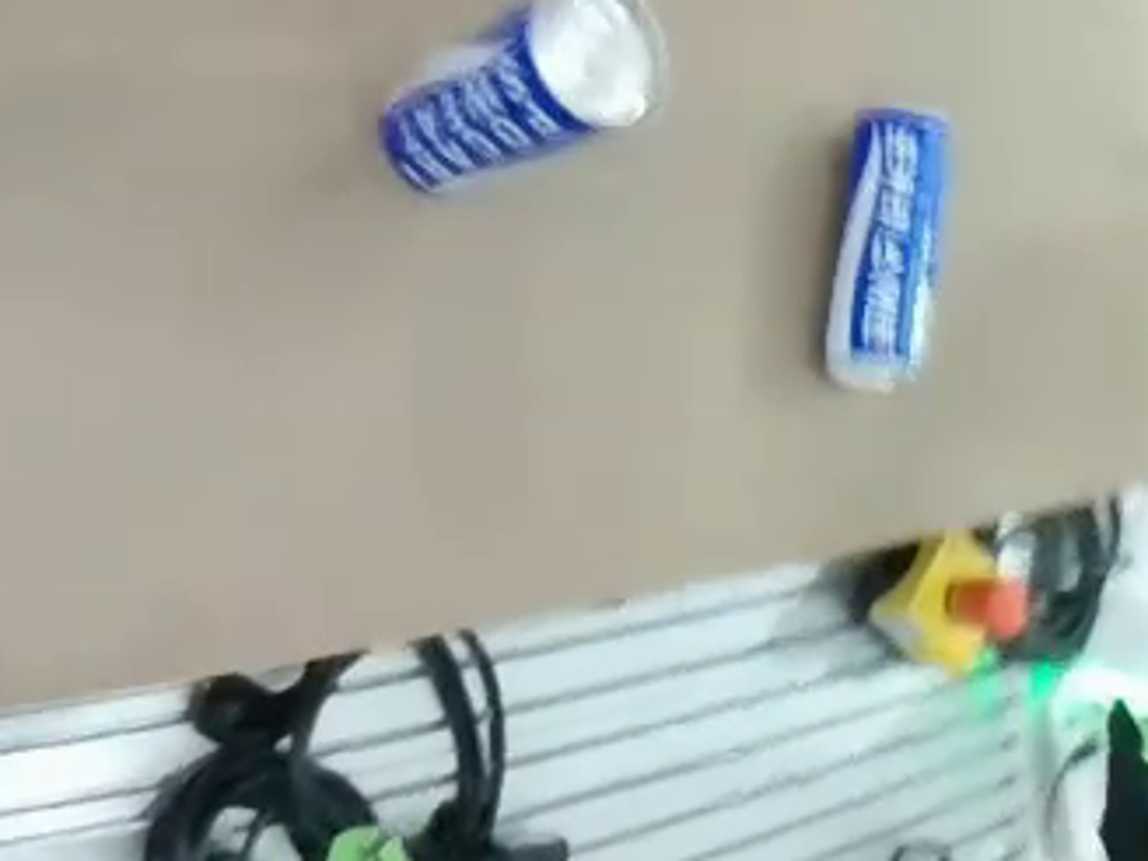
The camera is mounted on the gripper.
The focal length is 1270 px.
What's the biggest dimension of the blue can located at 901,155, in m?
0.143 m
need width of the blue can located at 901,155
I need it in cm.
4.9 cm
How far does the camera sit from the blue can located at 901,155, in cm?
61.5 cm
